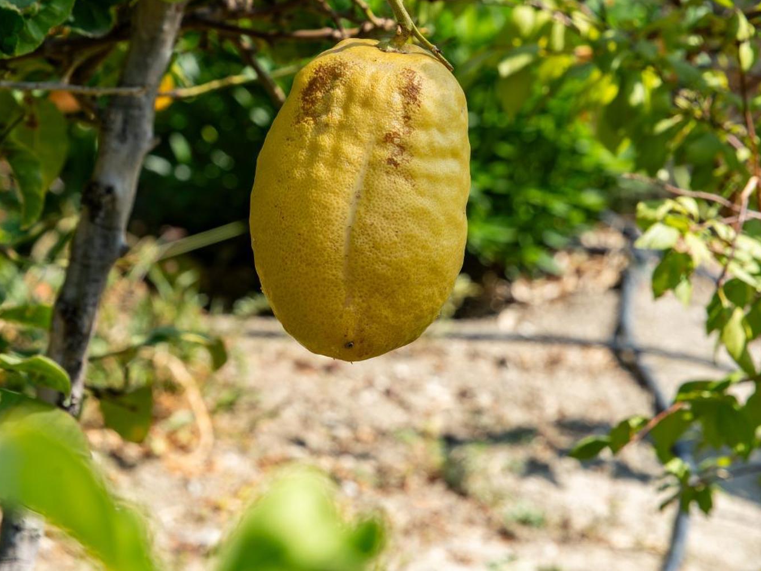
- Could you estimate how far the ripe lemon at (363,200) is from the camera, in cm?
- 73.0 centimetres, roughly.
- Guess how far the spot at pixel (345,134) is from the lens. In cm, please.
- I'd estimate 74.3 centimetres.
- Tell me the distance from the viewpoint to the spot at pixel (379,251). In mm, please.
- Around 729 millimetres.
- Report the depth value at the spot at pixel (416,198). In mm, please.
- 735 millimetres from the camera.
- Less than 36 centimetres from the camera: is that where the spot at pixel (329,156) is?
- nope
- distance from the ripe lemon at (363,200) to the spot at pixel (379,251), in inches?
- It comes to 1.0 inches.
